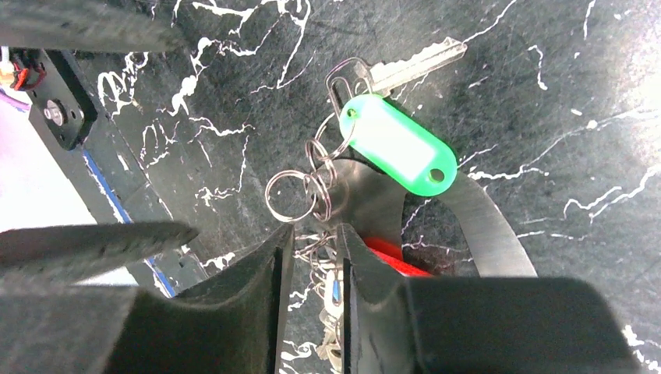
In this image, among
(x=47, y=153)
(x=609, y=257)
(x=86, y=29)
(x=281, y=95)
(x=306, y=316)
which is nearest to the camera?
(x=86, y=29)

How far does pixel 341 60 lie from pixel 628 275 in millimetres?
121

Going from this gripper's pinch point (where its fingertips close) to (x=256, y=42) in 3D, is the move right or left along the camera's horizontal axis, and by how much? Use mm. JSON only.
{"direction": "left", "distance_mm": 25}

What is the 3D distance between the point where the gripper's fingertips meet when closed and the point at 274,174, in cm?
3.9

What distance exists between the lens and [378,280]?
3.22 inches

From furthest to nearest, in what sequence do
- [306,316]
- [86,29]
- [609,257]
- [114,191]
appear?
[114,191] > [306,316] > [609,257] > [86,29]

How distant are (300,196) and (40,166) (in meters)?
0.34

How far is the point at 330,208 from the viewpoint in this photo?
158mm

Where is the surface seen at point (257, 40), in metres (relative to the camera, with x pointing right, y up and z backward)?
(-0.032, 0.065, -0.145)

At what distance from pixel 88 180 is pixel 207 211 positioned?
157 millimetres

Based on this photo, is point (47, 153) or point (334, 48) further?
point (47, 153)

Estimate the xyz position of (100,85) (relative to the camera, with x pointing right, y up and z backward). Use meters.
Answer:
(-0.154, 0.071, -0.224)

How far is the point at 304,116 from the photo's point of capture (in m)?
0.15

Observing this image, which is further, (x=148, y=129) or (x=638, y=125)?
(x=148, y=129)

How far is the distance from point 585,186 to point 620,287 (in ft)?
0.12

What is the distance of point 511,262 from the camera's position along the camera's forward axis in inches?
4.86

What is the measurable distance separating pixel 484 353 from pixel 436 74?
101 millimetres

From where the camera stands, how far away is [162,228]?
107 millimetres

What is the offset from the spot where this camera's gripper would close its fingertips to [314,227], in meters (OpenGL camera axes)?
(0.000, -0.001, -0.020)

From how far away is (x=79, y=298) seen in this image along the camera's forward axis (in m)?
0.03

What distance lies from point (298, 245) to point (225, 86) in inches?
3.48

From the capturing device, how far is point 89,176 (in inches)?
11.40

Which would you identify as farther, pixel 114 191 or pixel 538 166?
pixel 114 191

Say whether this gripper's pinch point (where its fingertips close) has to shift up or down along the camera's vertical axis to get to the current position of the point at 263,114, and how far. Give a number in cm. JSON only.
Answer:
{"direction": "up", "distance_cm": 5.3}

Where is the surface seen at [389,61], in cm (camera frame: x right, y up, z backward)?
(2.1, 4.6, -12.0)

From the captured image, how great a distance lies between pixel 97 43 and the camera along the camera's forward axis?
0.08m

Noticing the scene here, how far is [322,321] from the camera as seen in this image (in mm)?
195
